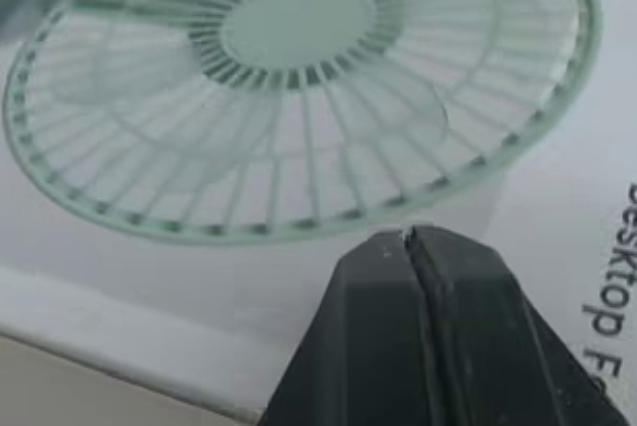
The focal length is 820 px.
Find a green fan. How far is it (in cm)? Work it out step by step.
Location: (306, 63)
Edges: (8, 123), (594, 6)
Apparent size = sqrt((594 - 8)^2 + (123 - 6)^2) = 598 px
True size ≈ 10.7 cm
Depth = focal length * true size / apparent size = 820 * 10.7 / 598 = 14.7 cm
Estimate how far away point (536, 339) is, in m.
0.075
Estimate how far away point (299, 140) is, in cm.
13.1
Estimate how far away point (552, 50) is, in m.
0.139
